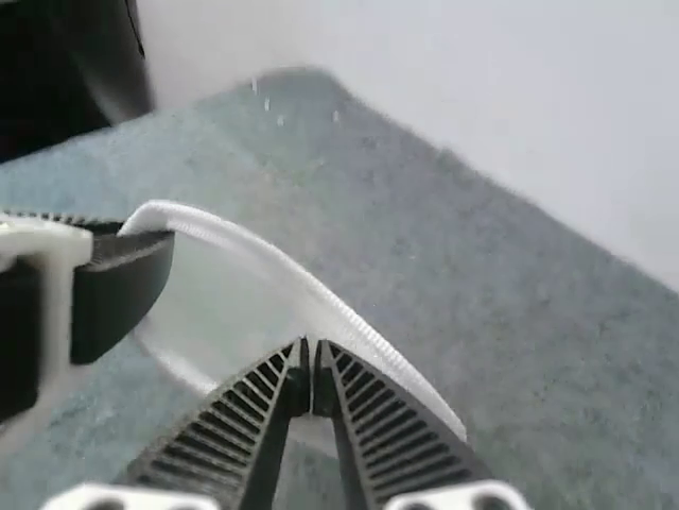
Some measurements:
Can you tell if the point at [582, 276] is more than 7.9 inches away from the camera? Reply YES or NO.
YES.
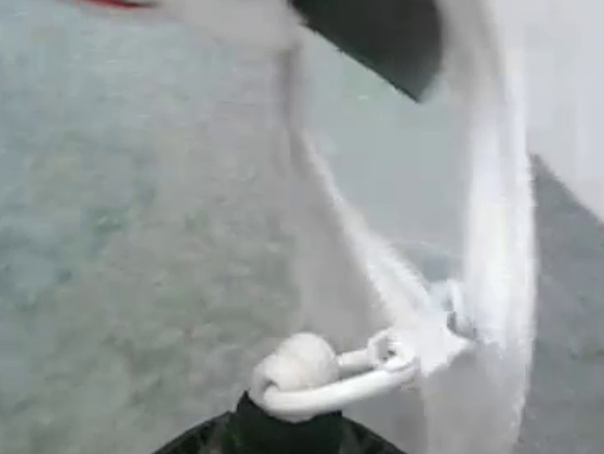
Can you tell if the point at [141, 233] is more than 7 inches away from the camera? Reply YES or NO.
YES.
